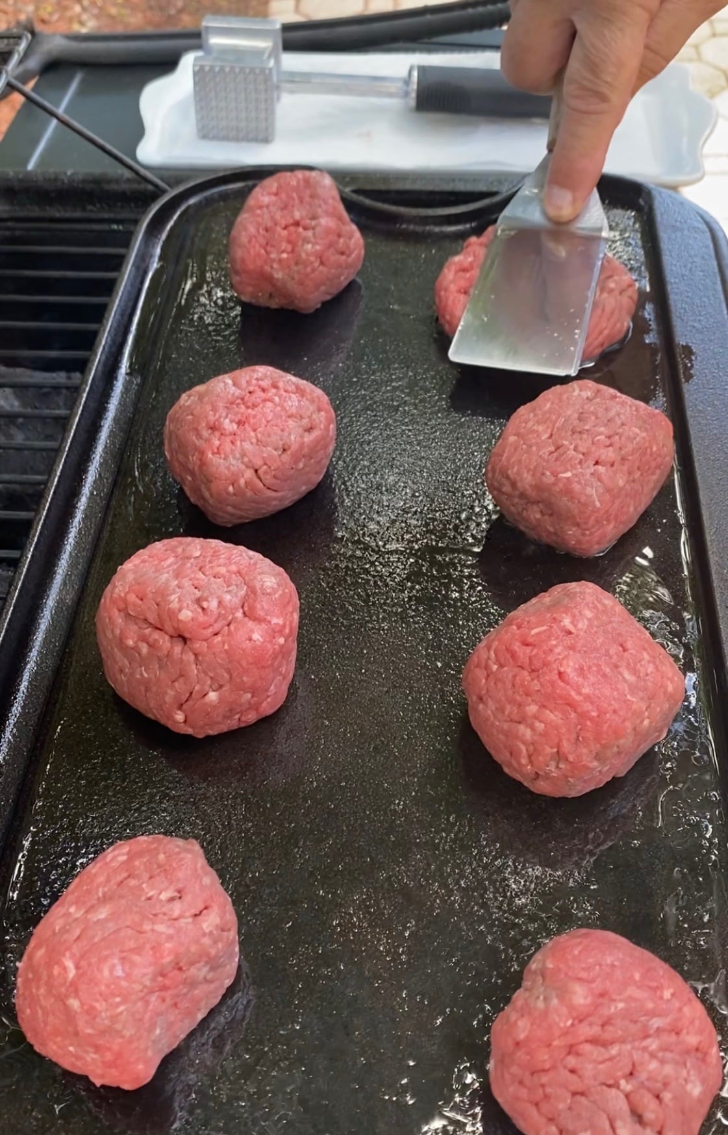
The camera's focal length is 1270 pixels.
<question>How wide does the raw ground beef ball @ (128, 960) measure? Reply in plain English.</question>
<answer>My estimate is 2.3 in.</answer>
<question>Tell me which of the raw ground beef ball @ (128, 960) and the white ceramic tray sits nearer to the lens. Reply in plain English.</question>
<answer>The raw ground beef ball, by the look of it.</answer>
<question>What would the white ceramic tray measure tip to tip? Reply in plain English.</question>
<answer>It's about 12.8 in long.</answer>
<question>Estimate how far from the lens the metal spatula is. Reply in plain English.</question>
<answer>22.5 in from the camera.</answer>
